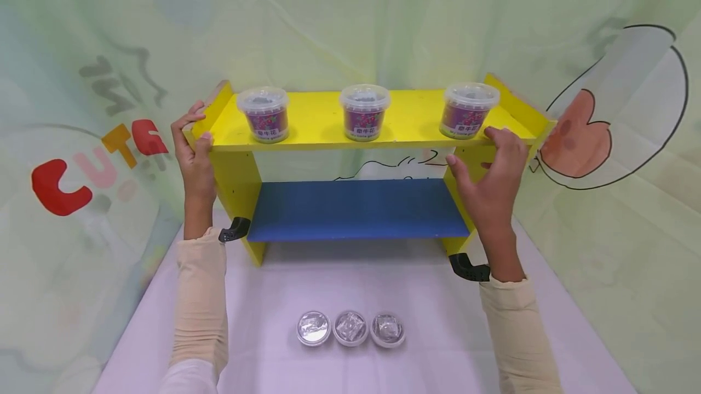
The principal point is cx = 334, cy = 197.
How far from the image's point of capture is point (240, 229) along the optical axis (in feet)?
1.340

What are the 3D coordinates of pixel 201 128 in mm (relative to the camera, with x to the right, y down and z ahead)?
(-196, -114, 387)

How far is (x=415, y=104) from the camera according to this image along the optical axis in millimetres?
470

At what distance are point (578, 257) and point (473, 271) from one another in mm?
416

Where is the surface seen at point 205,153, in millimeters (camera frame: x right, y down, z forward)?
(-181, -69, 366)

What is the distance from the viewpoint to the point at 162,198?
686 mm

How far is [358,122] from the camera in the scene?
351 millimetres

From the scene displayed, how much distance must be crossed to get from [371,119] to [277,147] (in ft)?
0.471

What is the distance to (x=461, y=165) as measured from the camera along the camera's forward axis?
362 mm

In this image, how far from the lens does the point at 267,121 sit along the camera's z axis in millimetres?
345

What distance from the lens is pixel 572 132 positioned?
1.986 feet

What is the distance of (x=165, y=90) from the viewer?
1.642 ft

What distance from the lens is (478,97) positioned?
346 mm

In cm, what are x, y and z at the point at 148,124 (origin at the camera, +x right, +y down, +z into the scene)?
(-42.5, -18.5, 60.0)

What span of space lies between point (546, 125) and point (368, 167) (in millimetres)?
416

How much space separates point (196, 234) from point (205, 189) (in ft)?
0.243

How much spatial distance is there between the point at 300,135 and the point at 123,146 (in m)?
0.432
